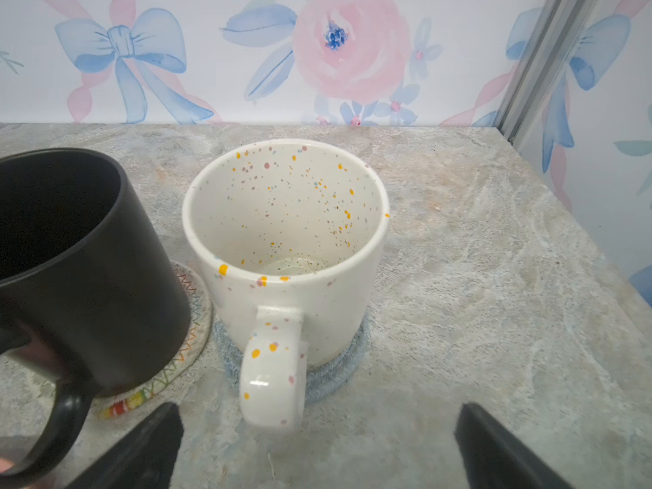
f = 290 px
Question: need to line the fingers up with the black cup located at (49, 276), which way, left or right?
(a) left
(b) right
Answer: (a)

Question: Quick one: lateral offset from the jaws to the speckled mug?
(a) right: 2.5 centimeters
(b) left: 2.5 centimeters
Answer: (b)

Question: The black cup — how far ahead of the fingertips along the approach axis? I need it in centimeters.
Answer: 2.7 centimeters

Question: What depth would a depth sensor at the camera report for the speckled mug?
(a) 18.3 centimeters
(b) 39.6 centimeters
Answer: (a)

Question: From the gripper's perspective, how far above or below its aim is the black cup?
(a) up: 3.4 centimeters
(b) down: 3.4 centimeters
Answer: (a)

Question: How much do I need to move up or down, in my own frame, to center the gripper on the speckled mug?
(a) down: 2.8 centimeters
(b) up: 2.8 centimeters
Answer: (b)

